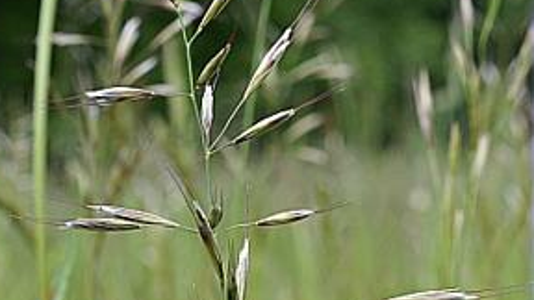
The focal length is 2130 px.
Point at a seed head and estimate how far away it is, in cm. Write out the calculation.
Position in the image: (134, 215)
Edges: (88, 206), (178, 225)
Span in the image = √((178 - 88)² + (225 - 206)²) = 92 px
Physical span ≈ 1.5 cm
Distance from the camera = focal length × physical span / span in the image = 2130 × 1.5 / 92 = 34.7 cm
